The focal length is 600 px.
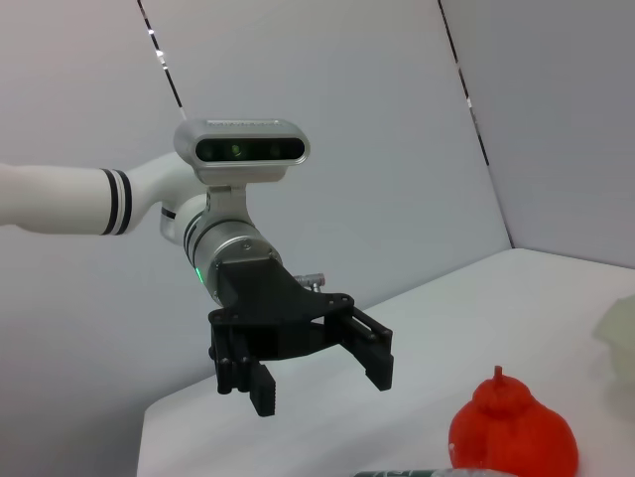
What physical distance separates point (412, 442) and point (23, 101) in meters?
0.640

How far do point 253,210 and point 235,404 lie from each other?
0.918ft

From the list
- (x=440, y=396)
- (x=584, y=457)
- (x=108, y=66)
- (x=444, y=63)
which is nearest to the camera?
(x=584, y=457)

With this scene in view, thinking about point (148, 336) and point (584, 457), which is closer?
point (584, 457)

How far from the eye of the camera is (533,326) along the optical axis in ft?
2.181

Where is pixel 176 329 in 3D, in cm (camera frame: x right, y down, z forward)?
(-21.3, 12.9, 86.9)

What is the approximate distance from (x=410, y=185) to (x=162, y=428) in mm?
491

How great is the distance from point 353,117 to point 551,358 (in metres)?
0.458

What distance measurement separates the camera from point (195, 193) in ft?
1.877

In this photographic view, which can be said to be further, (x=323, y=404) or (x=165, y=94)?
(x=165, y=94)

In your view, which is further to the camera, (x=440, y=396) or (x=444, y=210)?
(x=444, y=210)

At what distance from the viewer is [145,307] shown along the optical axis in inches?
33.64

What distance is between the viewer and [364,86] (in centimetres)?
88.4

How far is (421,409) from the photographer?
57.1cm

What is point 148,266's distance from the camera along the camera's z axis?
0.848 meters

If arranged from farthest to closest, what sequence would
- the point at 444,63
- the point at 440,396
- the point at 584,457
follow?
the point at 444,63 > the point at 440,396 > the point at 584,457

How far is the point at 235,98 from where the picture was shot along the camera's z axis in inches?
33.24

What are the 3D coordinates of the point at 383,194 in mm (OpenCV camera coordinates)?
(90, -70, 914)

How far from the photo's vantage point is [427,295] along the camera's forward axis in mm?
886

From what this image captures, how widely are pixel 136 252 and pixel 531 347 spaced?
532mm

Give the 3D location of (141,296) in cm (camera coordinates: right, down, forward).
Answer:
(-25.8, 8.0, 85.2)

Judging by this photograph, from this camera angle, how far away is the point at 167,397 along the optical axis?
85.6 centimetres

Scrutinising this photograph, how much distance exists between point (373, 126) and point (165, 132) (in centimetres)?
30.0
